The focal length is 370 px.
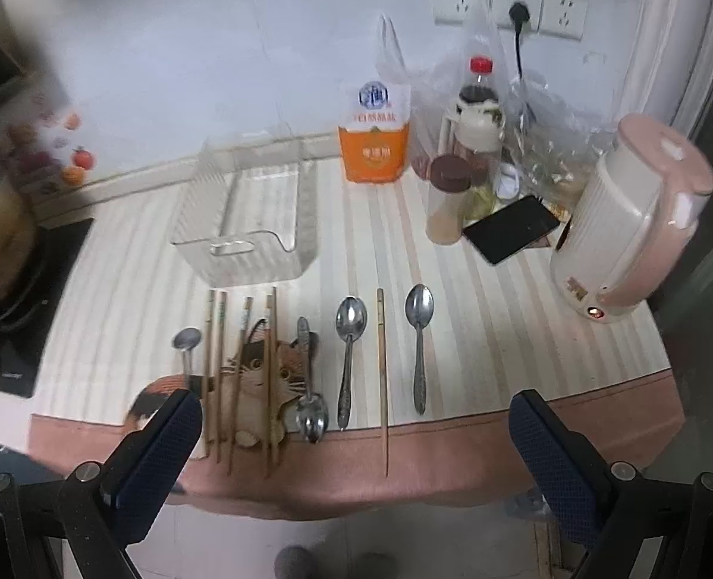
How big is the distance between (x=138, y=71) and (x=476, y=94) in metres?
0.533

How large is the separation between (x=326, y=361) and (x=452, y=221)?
246 millimetres

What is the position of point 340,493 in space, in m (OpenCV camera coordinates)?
(-0.018, 0.221, 0.354)

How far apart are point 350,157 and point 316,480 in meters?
0.463

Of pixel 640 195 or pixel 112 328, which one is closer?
pixel 640 195

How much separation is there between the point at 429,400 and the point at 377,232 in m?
0.258

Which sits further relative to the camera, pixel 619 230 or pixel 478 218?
pixel 478 218

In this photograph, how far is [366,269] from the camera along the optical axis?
50.5 cm

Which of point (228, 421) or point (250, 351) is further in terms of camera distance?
point (250, 351)

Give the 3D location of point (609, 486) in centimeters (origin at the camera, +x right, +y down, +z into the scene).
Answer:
(5.7, 4.5, 5.9)

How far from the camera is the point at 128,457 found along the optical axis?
0.237 feet

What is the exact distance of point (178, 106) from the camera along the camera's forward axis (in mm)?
524

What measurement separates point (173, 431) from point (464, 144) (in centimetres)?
46.3

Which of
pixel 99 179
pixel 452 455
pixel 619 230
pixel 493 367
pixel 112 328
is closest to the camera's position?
pixel 619 230

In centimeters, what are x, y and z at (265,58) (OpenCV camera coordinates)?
(-14.2, -35.7, 47.6)

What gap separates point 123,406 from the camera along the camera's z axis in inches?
16.40

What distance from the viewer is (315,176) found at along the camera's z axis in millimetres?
614

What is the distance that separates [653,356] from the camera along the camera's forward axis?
0.394 metres

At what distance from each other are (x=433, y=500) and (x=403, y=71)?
58.1 cm

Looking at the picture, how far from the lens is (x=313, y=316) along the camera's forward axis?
472 millimetres

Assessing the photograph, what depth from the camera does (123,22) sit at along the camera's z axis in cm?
36.2

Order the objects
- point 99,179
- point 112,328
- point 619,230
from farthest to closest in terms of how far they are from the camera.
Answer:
point 99,179 > point 112,328 > point 619,230

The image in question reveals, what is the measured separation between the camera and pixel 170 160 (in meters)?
0.623
